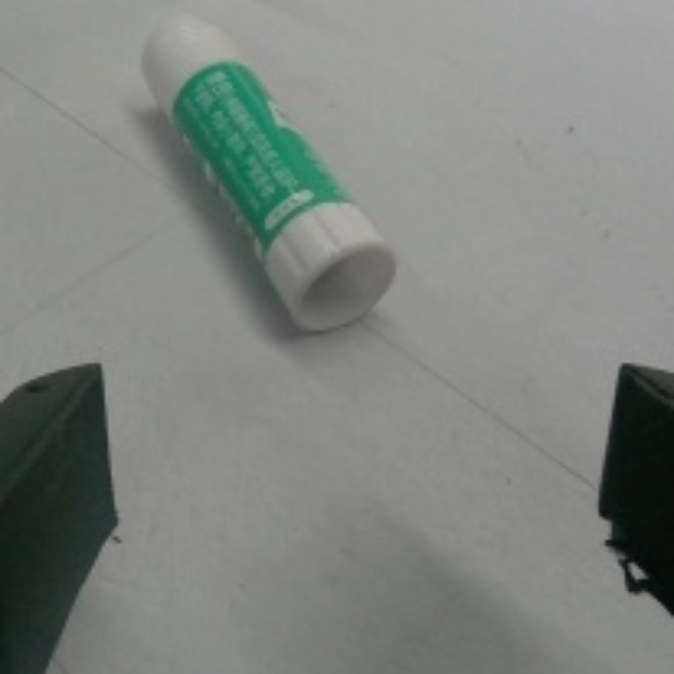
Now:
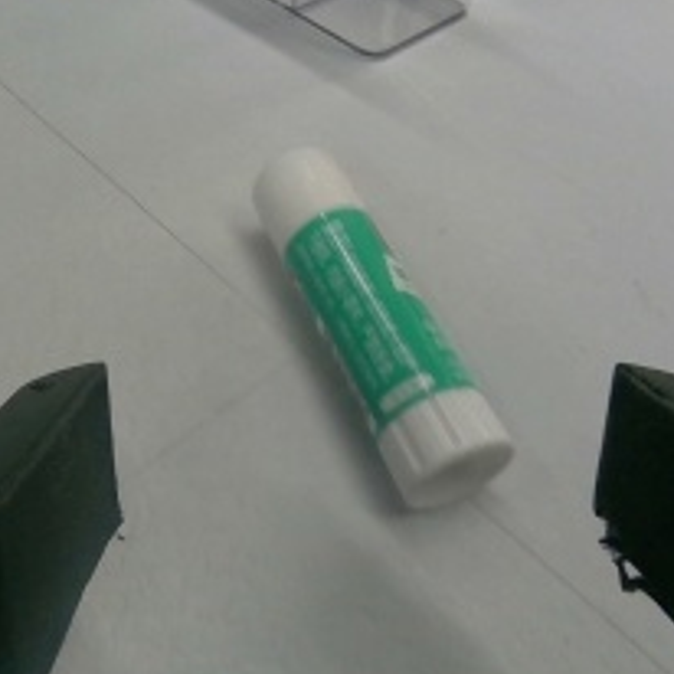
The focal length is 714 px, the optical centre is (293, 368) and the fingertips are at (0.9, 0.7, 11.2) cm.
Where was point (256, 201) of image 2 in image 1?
[145, 72]
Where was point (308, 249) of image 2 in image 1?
[193, 101]
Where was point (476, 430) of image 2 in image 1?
[352, 232]
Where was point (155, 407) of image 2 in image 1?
[48, 259]
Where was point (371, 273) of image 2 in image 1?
[253, 112]
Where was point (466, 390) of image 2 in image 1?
[344, 204]
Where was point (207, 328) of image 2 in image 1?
[101, 192]
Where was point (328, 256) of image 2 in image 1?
[212, 103]
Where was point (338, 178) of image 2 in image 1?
[221, 39]
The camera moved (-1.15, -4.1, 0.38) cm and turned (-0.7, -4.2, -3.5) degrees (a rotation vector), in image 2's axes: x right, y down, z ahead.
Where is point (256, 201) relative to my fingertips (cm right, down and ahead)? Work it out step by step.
Match in image 1: (145, 72)
Lens distortion: small
Without the rotation = (145, 72) rotated by (0.7, 4.2, 3.5) degrees = (217, 58)
Disparity in y = 58 - 201 = -143 px
Pixels from centre = 58 - 368 = -310 px
Depth = (focal length * move down - pixels from centre * move ahead) / disparity = (714 * (-4.1) - (-310) * 0.38) / (-143) = (-2927.4 - (-117.8)) / (-143) = -2809.6 / (-143) = 19.6 cm
Right of the camera = (x - centre x) * depth / focal length = (256 - 293) * 19.6 / 714 = -1.0 cm
Down from the camera = (y - centre y) * depth / focal length = (201 - 368) * 19.6 / 714 = -4.6 cm
From the fingertips = (right, down, depth) - fingertips = (-1.0, -4.6, 19.6) - (0.9, 0.7, 11.2) = (-1.9, -5.3, 8.4) cm
Between the fingers? no
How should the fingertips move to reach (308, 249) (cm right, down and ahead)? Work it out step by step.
Match in image 1: (193, 101)
Lens distortion: small
Without the rotation = (193, 101) rotated by (0.7, 4.2, 3.5) degrees = (262, 89)
Disparity in y = 89 - 249 = -160 px
Pixels from centre = 89 - 368 = -279 px
Depth = (focal length * move down - pixels from centre * move ahead) / disparity = (714 * (-4.1) - (-279) * 0.38) / (-160) = (-2927.4 - (-106.02)) / (-160) = -2821.38 / (-160) = 17.6 cm
Right of the camera = (x - centre x) * depth / focal length = (308 - 293) * 17.6 / 714 = 0.4 cm
Down from the camera = (y - centre y) * depth / focal length = (249 - 368) * 17.6 / 714 = -2.9 cm
From the fingertips = (right, down, depth) - fingertips = (0.4, -2.9, 17.6) - (0.9, 0.7, 11.2) = (-0.5, -3.6, 6.4) cm
Between the fingers? no
